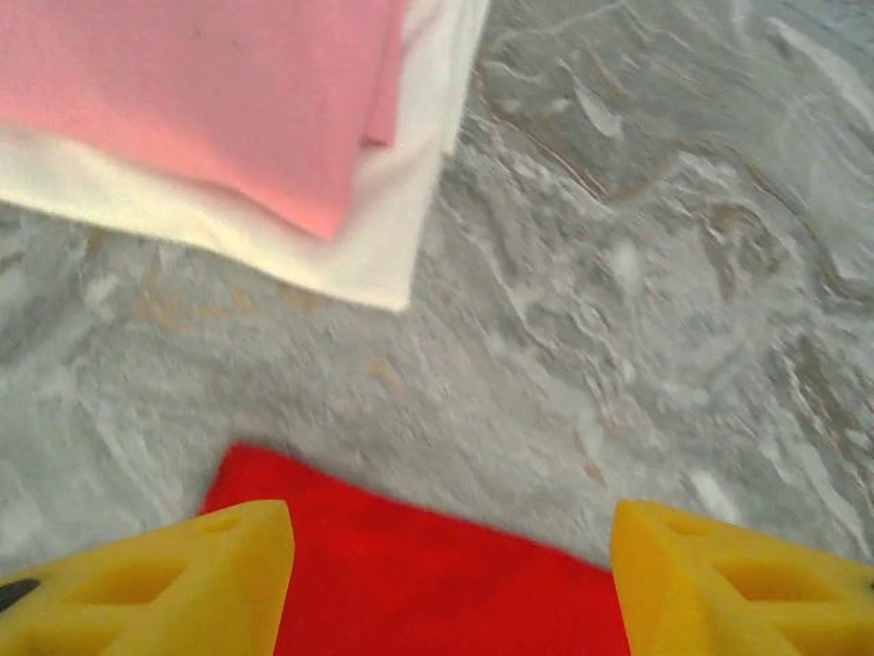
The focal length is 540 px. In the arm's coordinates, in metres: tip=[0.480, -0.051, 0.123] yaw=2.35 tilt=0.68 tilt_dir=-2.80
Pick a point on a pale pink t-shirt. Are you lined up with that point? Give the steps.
Pale pink t-shirt: pixel (191, 82)
Where the gripper would land if lowered straight down: (356, 471)
Error right in the image ≈ -0.057 m
Error up in the image ≈ 0.112 m
Image right, in the arm's axes = (cos(yaw), sin(yaw)) = (cos(2.35), sin(2.35)) = (-0.703, 0.711)
Image up, in the arm's axes = (-sin(yaw), cos(yaw)) = (-0.711, -0.703)
Move = error right · image right + error up · image up = -0.057 · (-0.703, 0.711) + 0.112 · (-0.711, -0.703) = (-0.040, -0.119) m
Goal = tip + move = (0.480, -0.051) + (-0.040, -0.119) = (0.440, -0.170) m
Length of the move = √((-0.040)² + (-0.119)²) = 0.126 m
Lined up (within 0.02 m)? 0.126 ≥ 0.02, so no
